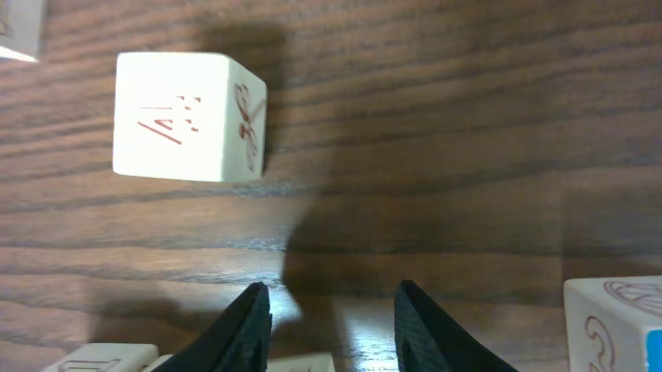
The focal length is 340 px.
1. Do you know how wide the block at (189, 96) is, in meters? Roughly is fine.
0.04 m
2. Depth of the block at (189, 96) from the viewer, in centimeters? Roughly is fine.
8 cm
